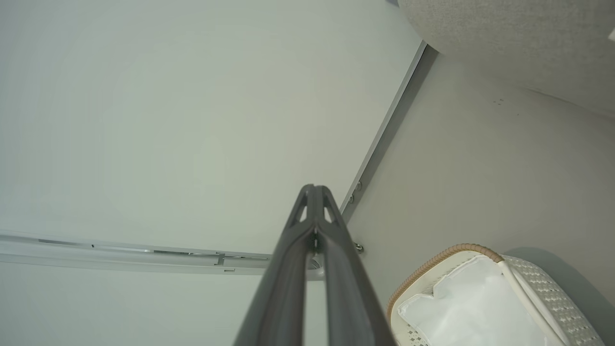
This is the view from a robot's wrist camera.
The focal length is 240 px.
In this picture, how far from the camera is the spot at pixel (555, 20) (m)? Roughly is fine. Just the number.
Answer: 0.15
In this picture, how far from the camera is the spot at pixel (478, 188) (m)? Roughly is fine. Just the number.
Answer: 0.49
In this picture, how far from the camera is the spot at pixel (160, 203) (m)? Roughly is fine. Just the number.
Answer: 0.75
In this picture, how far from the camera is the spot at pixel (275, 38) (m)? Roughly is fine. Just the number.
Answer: 0.57
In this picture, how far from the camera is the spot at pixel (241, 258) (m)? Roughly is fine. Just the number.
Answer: 0.91
